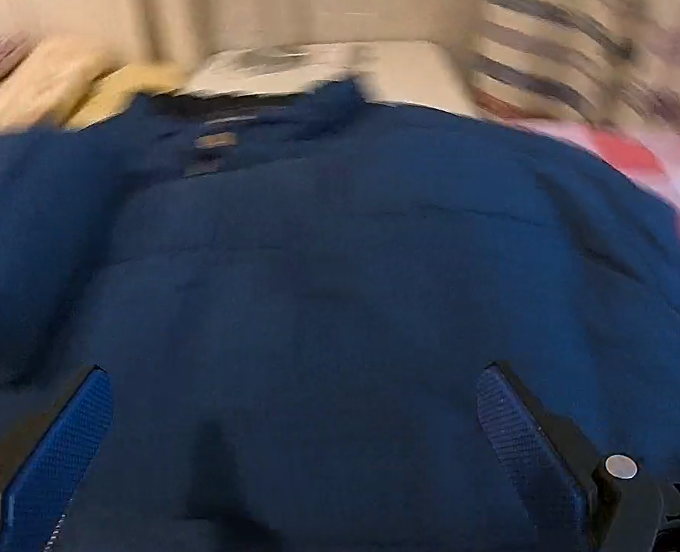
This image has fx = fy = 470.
Can you tell how far the spot at pixel (51, 312) is from the camera in inches? -> 6.6 inches
Distance from camera to the spot at pixel (678, 120) minus distance to the spot at pixel (601, 405): what is it in inches? -> 7.6 inches
Nearer to camera: the spot at pixel (614, 236), or the spot at pixel (496, 317)? -> the spot at pixel (496, 317)
What depth does the camera see the spot at pixel (509, 544) at in inches? -> 4.2 inches
What's the distance to the spot at pixel (582, 346) from the camera position in inches? -> 5.6 inches
How far would I have to move to get from the spot at pixel (51, 312) to the spot at pixel (601, 405) in a straight line in inches? -> 8.1 inches
